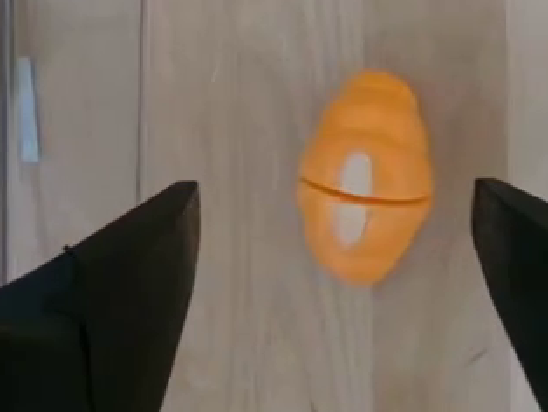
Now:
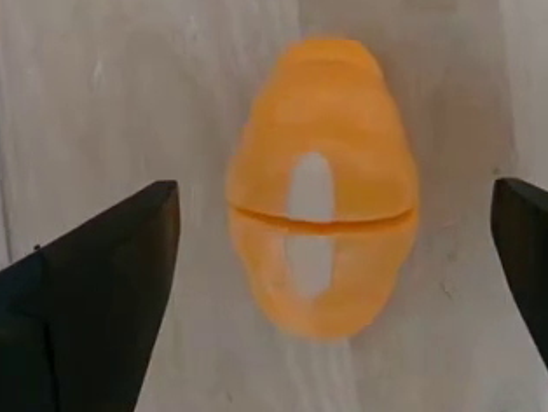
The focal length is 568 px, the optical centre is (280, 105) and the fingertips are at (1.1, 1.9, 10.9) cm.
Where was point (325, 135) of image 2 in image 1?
[370, 139]
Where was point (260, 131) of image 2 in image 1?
[325, 130]
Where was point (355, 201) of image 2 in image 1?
[386, 186]
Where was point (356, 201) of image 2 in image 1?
[387, 185]
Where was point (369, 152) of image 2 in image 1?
[399, 154]
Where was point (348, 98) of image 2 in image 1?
[388, 117]
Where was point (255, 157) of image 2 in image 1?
[321, 147]
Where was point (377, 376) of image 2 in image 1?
[389, 315]
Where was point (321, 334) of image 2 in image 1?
[351, 278]
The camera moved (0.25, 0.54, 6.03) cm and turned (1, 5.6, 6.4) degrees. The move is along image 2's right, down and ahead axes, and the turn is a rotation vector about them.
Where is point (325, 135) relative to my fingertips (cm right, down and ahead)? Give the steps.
Same point in image 1: (370, 139)
Lens distortion: small
Without the rotation = (370, 139) rotated by (-1, -5.6, -6.4) degrees = (318, 141)
Parallax in x = 318 − 325 = -7 px, too small to triangulate
Depth by eye ≈ 11.3 cm
Right of the camera = (x − centre x) × depth ÷ focal length = (325 − 280) × 11.3 ÷ 568 = 0.9 cm
Down from the camera = (y − centre y) × depth ÷ focal length = (135 − 105) × 11.3 ÷ 568 = 0.6 cm
Offset = (right, down, depth) − fingertips = (0.9, 0.6, 11.3) − (1.1, 1.9, 10.9) = (-0.2, -1.3, 0.4) cm
Between the fingers? maybe
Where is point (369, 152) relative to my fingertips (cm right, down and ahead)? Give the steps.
Same point in image 1: (399, 154)
Lens distortion: small
Without the rotation = (399, 154) rotated by (-1, -5.6, -6.4) degrees = (347, 153)
Parallax in x = 347 − 369 = -22 px
Pixels from centre = 347 − 280 = 67 px
Depth = (focal length × move right − pixels from centre × move ahead) ÷ parallax = (568 × 0.25 − 67 × 6.03) ÷ (-22) = (142 − 404.01) ÷ (-22) = -262.01 ÷ (-22) = 11.9 cm
Right of the camera = (x − centre x) × depth ÷ focal length = (369 − 280) × 11.9 ÷ 568 = 1.9 cm
Down from the camera = (y − centre y) × depth ÷ focal length = (152 − 105) × 11.9 ÷ 568 = 1.0 cm
Offset = (right, down, depth) − fingertips = (1.9, 1.0, 11.9) − (1.1, 1.9, 10.9) = (0.8, -0.9, 1.0) cm
Between the fingers? maybe
